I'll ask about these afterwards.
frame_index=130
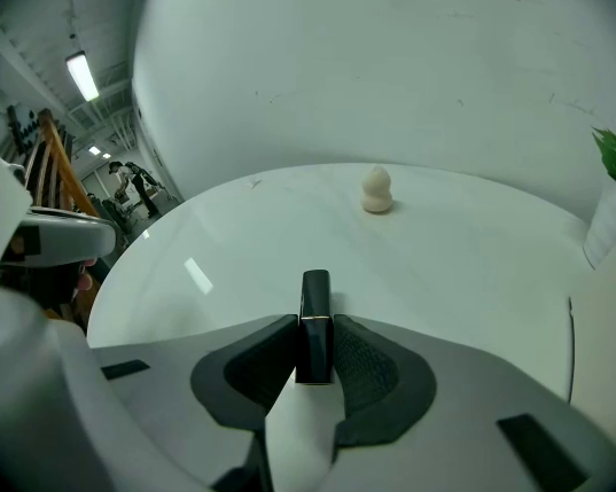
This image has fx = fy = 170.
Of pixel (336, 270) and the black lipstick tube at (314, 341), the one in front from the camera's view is the black lipstick tube at (314, 341).
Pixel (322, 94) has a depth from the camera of 29.6 cm.
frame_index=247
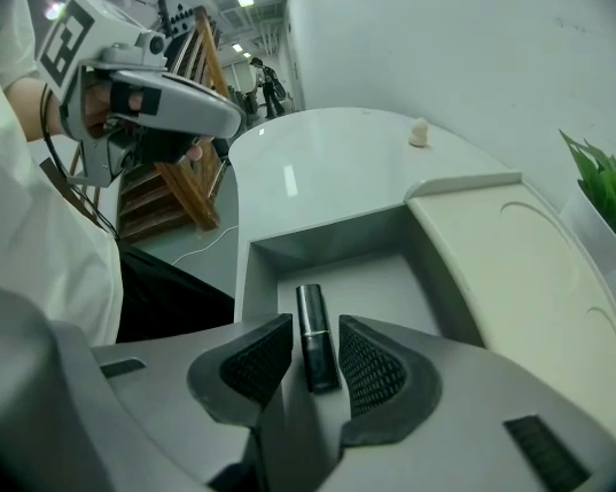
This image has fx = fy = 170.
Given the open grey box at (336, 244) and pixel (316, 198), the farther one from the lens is pixel (316, 198).
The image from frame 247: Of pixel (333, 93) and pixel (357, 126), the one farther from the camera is pixel (333, 93).
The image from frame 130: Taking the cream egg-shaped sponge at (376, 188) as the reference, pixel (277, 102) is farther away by 18.5 cm.
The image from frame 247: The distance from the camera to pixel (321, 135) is 39.1 cm.
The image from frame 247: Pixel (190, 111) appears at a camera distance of 8.6 cm.
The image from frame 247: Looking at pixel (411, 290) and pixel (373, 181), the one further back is pixel (373, 181).
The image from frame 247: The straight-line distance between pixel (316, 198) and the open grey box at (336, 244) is 10.8 cm.
